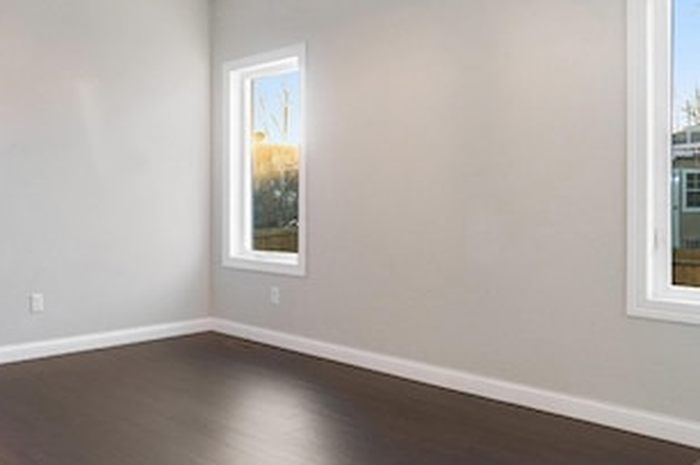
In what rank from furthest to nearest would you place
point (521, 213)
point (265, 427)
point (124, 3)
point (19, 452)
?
point (124, 3) → point (521, 213) → point (265, 427) → point (19, 452)

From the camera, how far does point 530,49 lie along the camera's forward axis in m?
3.84

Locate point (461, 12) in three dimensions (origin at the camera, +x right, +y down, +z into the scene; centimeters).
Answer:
(63, -134, 406)

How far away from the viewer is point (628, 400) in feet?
11.9

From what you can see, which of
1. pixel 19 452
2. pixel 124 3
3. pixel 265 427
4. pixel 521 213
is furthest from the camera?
pixel 124 3

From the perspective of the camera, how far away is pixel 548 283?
3822 mm

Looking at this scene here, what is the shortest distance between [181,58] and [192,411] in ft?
10.3

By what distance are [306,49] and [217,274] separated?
2.07 meters

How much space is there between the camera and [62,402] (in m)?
3.37

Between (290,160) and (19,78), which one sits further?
(290,160)

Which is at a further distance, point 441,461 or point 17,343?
point 17,343

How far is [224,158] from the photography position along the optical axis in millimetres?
5427

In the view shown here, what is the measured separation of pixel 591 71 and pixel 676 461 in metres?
1.90

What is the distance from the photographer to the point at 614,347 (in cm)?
364

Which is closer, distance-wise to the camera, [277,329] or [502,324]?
[502,324]

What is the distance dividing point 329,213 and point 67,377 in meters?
2.15

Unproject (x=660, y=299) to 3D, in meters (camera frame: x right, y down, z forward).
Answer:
(1.44, 0.32, 3.55)

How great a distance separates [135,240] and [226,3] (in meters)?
2.21

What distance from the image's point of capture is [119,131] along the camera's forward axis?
479 centimetres

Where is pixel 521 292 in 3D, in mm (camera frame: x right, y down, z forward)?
(900, 332, 3904)

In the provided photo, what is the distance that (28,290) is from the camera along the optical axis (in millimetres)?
4229

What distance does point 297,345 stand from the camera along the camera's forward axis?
16.1ft

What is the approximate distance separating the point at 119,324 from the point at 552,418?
308cm
